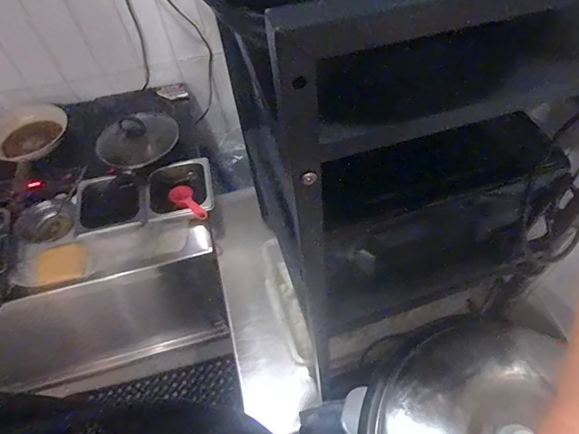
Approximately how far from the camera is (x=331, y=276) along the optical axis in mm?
661

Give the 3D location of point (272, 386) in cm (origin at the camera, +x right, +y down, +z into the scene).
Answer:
(-3.2, 34.7, 83.6)

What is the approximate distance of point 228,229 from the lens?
3.703 ft

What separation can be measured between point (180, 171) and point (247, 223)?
0.22m

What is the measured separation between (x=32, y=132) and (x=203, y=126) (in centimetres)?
48.9

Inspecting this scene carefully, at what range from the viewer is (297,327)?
774 millimetres

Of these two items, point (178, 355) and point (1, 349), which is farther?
point (178, 355)

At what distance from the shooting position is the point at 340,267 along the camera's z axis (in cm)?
65.1

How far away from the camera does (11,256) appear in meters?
1.04

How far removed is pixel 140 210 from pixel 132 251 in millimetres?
105

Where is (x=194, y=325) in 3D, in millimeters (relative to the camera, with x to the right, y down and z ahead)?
(-371, 430, 1657)

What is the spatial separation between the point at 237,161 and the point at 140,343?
2.608ft

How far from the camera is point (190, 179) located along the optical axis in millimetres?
1135

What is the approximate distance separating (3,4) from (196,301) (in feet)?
3.57

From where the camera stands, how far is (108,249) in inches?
41.90

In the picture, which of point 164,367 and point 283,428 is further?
point 164,367

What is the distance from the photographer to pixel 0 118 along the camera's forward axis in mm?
1265

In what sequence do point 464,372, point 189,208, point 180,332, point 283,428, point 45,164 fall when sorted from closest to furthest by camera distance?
1. point 464,372
2. point 283,428
3. point 189,208
4. point 45,164
5. point 180,332

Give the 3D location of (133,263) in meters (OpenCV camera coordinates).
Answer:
(-0.394, 0.119, 1.076)

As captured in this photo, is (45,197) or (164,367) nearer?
(45,197)

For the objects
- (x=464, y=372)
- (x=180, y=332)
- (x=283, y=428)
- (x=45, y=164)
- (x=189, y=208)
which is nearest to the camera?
(x=464, y=372)

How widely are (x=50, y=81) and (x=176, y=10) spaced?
0.44 metres

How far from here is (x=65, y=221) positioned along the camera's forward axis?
1103mm
